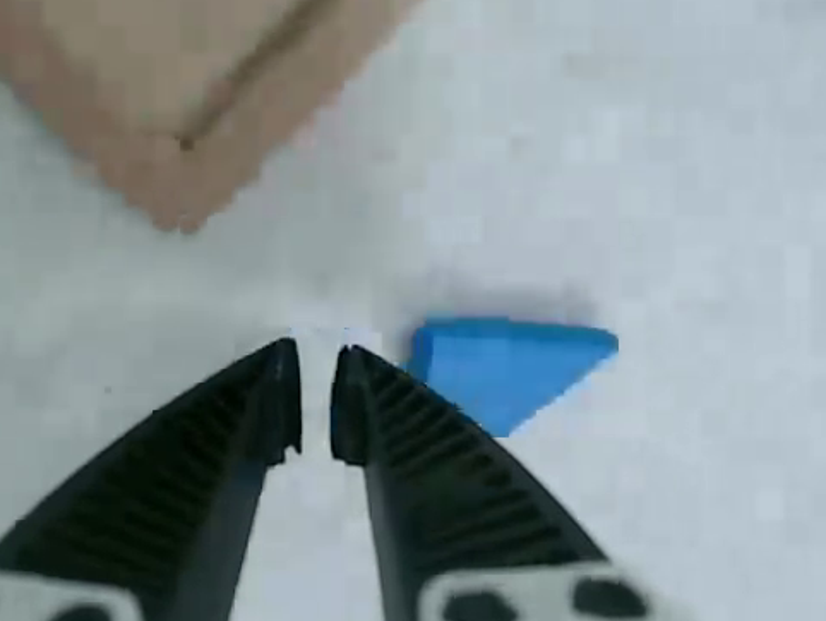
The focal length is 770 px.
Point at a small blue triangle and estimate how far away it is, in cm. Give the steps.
Location: (501, 369)
Edges: (504, 435), (517, 321)
Size in the image = √((517 − 504)² + (435 − 321)²) = 115 px
Actual size ≈ 2.0 cm
Depth = focal length × actual size / size in the image = 770 × 2.0 / 115 = 13.4 cm
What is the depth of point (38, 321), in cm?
13.6
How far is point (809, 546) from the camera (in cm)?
15.2
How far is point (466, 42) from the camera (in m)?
0.13
